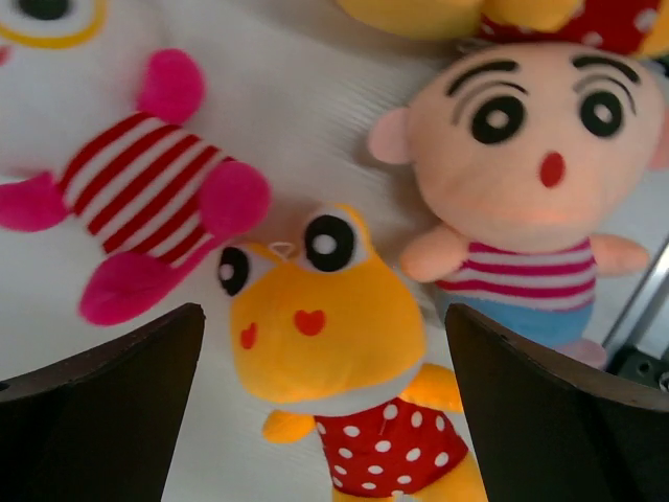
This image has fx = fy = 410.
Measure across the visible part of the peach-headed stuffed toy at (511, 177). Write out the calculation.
True size ≈ 11.9 cm
Edge pixels: (372, 131), (611, 211)
Apparent size = √((611 − 372)² + (211 − 131)²) = 252 px
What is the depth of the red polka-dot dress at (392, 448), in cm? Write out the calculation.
True size ≈ 8.0 cm
Edge pixels: (328, 463), (456, 434)
Apparent size = √((456 − 328)² + (463 − 434)²) = 131 px
Depth = focal length × true size / apparent size = 410 × 8.0 / 131 = 25.0 cm
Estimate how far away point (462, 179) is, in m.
0.186
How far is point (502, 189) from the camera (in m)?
0.178
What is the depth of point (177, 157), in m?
0.206
